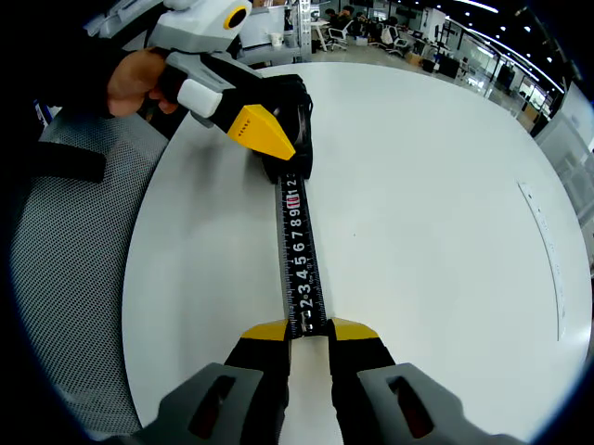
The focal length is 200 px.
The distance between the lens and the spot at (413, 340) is 0.112 meters.
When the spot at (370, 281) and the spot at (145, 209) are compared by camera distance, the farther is the spot at (145, 209).
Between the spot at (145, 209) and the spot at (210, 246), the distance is 0.120 meters.
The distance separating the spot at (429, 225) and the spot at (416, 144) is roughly 0.121 meters.
